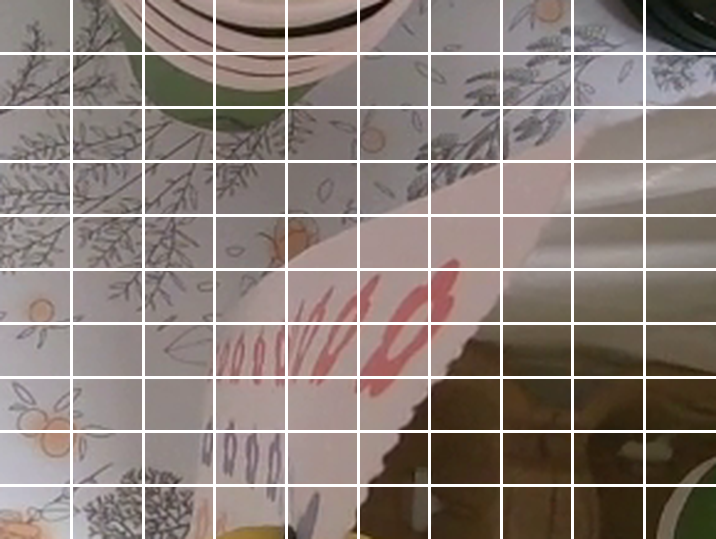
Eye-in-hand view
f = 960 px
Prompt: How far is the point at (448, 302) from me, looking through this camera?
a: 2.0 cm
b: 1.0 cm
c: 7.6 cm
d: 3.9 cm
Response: c

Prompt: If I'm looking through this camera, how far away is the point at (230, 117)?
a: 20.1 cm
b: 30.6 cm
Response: b

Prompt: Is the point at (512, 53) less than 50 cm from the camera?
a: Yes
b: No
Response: a

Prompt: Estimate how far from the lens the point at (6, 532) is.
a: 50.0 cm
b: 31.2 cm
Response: b

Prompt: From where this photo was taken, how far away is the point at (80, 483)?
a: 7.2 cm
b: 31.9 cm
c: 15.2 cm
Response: b

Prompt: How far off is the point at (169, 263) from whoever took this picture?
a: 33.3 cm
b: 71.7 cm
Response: a

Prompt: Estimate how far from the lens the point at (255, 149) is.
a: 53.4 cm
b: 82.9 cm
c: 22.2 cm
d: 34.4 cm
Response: d

